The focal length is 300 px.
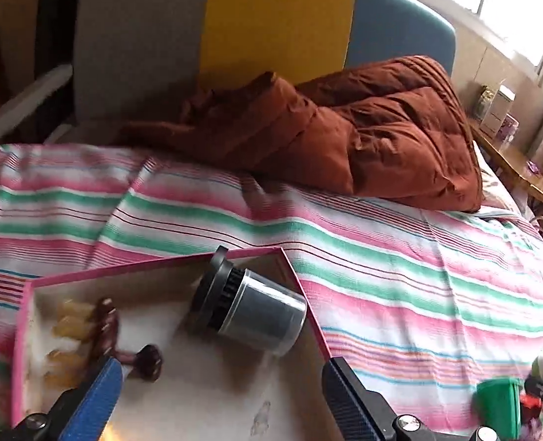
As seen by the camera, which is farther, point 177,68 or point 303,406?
point 177,68

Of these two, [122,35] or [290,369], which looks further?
[122,35]

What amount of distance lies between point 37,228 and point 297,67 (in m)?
0.745

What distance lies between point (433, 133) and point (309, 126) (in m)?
0.267

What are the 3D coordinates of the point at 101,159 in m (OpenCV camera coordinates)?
(-0.191, -0.078, 0.307)

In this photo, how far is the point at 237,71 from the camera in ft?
2.479

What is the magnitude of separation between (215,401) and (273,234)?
156mm

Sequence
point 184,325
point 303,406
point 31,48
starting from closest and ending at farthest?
point 303,406 < point 184,325 < point 31,48

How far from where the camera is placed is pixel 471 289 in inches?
12.04

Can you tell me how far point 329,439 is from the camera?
0.499 ft

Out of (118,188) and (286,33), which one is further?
(286,33)

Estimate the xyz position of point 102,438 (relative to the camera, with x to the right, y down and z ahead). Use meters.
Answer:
(-0.084, 0.109, 0.107)

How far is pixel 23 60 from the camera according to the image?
0.793 meters

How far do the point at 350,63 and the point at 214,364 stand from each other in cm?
83.9

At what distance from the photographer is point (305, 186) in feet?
1.116

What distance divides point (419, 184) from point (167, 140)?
305mm

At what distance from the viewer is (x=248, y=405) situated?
16.1 centimetres

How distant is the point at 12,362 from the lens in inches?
5.39

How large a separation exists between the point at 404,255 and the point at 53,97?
0.991 meters

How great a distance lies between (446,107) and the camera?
459 millimetres

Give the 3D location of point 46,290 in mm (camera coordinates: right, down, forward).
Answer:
(-154, 43, 163)

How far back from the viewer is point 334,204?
33.5cm

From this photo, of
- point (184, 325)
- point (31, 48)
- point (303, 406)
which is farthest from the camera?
point (31, 48)
